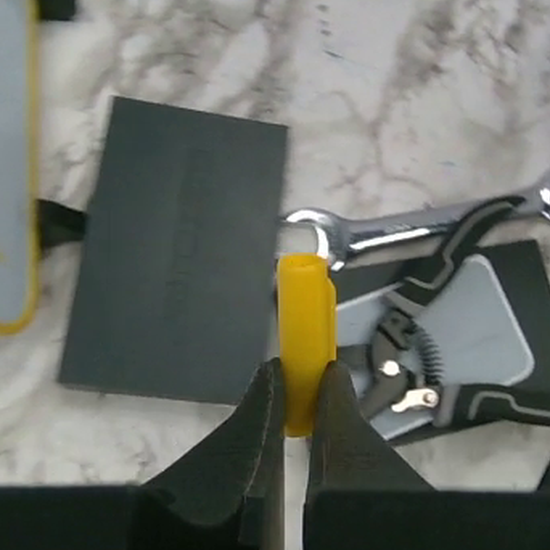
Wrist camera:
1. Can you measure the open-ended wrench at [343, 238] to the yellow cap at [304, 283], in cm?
It comes to 23.5 cm.
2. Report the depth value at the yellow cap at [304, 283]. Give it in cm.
13.5 cm.
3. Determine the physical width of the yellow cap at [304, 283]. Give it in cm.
1.2 cm, roughly.
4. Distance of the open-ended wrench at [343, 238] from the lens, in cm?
The open-ended wrench at [343, 238] sits about 36.8 cm away.
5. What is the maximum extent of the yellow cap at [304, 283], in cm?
That's around 4.0 cm.
